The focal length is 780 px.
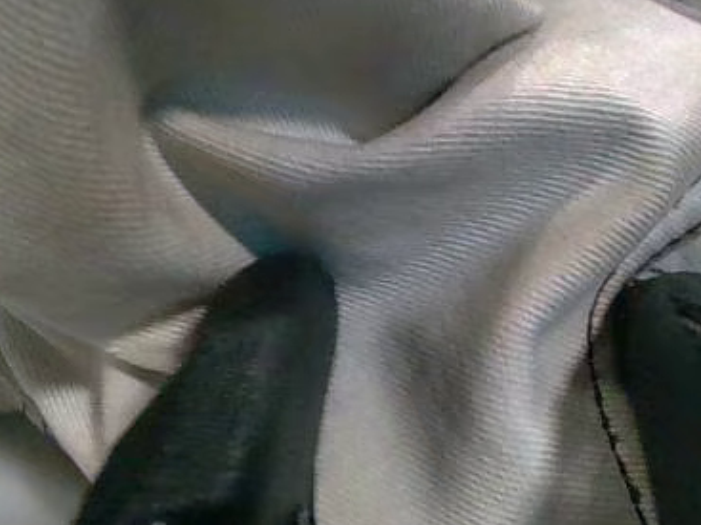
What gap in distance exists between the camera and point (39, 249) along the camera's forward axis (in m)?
0.086

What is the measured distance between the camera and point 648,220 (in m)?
0.093

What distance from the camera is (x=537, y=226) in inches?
3.82

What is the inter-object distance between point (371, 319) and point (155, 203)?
3.2cm

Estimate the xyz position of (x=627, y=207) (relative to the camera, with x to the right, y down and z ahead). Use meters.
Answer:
(0.034, -0.007, 0.093)

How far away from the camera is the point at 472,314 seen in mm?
99

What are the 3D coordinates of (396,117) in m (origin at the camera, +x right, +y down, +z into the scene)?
(0.006, -0.019, 0.102)

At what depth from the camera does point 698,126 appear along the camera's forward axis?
9.4 centimetres

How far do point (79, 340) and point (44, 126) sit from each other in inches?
1.42

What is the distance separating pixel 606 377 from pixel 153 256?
5.7 cm

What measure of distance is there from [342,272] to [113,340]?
0.100ft

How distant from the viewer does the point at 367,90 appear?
98mm

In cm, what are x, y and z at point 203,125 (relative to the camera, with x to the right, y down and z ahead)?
(-1.7, -1.6, 9.2)

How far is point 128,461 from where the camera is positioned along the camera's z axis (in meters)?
0.067

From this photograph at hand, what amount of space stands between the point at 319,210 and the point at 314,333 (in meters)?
0.016

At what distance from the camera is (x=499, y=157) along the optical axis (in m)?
0.093

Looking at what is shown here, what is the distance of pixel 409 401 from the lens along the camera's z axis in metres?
0.103
